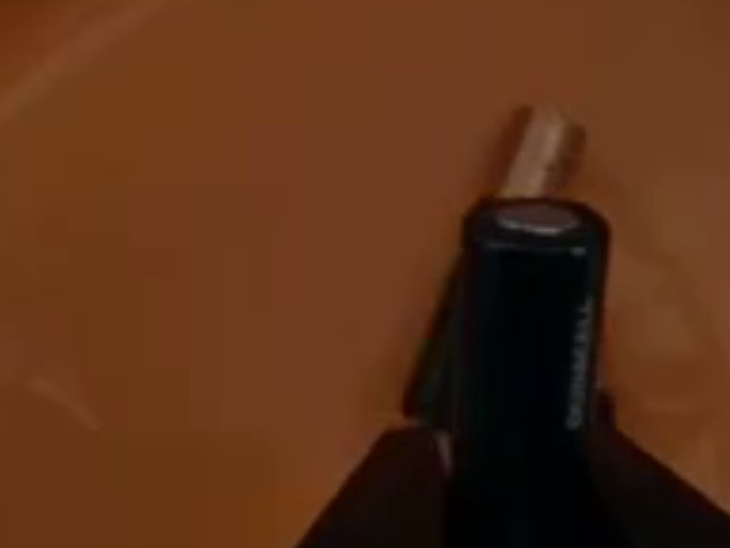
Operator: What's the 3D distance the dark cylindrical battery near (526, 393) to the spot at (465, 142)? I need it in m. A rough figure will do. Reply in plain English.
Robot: The real-world distance between the dark cylindrical battery near (526, 393) and the spot at (465, 142) is approximately 0.09 meters.
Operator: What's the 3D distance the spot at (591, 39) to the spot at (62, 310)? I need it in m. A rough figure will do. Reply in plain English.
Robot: The real-world distance between the spot at (591, 39) and the spot at (62, 310) is approximately 0.08 meters.
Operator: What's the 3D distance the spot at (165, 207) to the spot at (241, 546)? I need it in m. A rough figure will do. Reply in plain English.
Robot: The real-world distance between the spot at (165, 207) and the spot at (241, 546) is approximately 0.05 meters.
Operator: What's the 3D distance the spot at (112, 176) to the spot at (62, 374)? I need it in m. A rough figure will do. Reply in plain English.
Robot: The real-world distance between the spot at (112, 176) and the spot at (62, 374) is approximately 0.03 meters.
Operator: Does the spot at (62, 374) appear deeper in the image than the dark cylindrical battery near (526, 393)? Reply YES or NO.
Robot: YES
